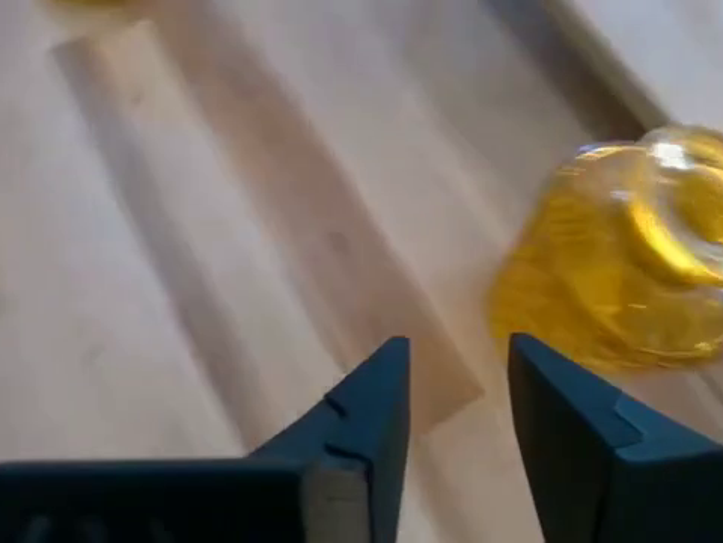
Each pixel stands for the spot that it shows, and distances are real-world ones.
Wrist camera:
direct distance pixel (616,219)–pixel (559,118): 14.5 centimetres
pixel (547,501) compared to pixel (616,219), nearer: Pixel (547,501)
pixel (559,118) depth (from camera): 24.2 centimetres
deeper object, pixel (549,309) vs pixel (6,29): Pixel (6,29)
direct distance pixel (106,400)–pixel (243,290): 6.0 centimetres
range to pixel (106,400): 18.2 centimetres
pixel (243,290) z distance from camera: 19.9 centimetres
